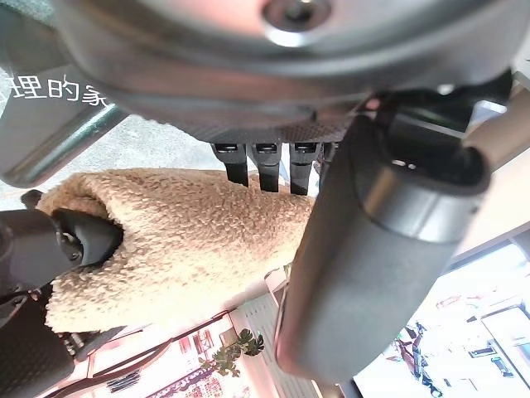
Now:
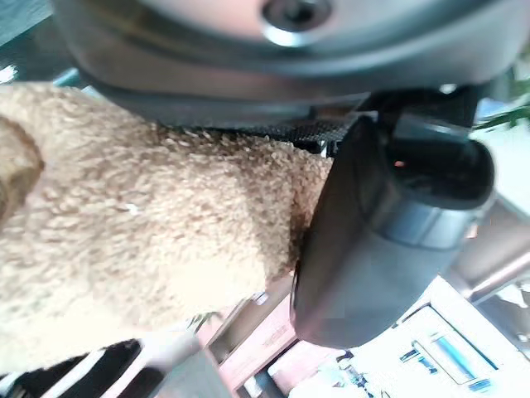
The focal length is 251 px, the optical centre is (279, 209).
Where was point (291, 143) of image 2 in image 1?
on the gripper
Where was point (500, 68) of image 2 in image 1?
on the gripper
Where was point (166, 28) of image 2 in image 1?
on the gripper
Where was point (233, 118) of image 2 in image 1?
on the gripper
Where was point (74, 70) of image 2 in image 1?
hidden
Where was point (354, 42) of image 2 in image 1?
on the gripper
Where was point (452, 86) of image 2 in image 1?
on the gripper
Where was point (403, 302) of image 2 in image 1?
on the gripper
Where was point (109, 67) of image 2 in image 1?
on the gripper
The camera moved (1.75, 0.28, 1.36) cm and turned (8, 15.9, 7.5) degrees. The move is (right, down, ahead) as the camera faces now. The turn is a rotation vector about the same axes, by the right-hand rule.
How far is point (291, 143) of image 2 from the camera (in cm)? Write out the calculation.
Match in image 1: it moves with the camera, so can't triangulate
Depth by eye ~ 8.4 cm
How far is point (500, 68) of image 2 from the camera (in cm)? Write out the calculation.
Match in image 1: it moves with the camera, so can't triangulate
Depth by eye ~ 4.7 cm
